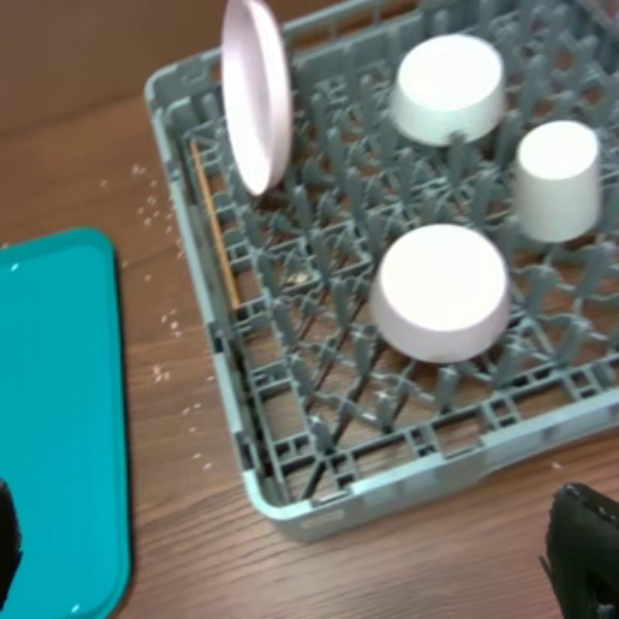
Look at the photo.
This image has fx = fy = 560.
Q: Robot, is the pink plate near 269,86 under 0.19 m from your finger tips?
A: no
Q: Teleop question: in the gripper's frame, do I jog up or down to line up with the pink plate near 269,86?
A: up
